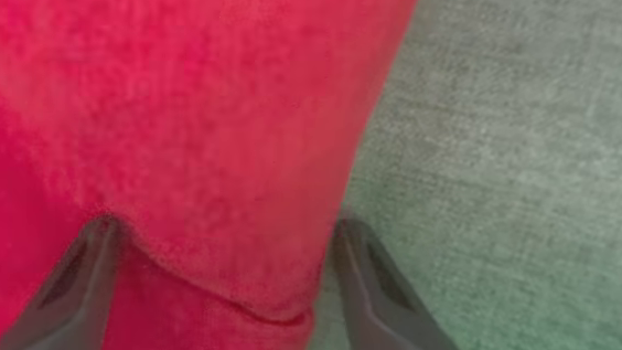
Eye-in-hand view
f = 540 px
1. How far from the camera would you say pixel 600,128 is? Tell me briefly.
Approximately 3.5 inches.
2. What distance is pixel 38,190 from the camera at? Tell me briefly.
Close to 3.9 inches.
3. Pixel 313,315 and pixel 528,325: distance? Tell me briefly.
I'd say 1.3 inches.
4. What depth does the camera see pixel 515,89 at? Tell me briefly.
Somewhere near 3.5 inches.
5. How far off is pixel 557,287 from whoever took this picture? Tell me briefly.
I'd estimate 3.5 inches.
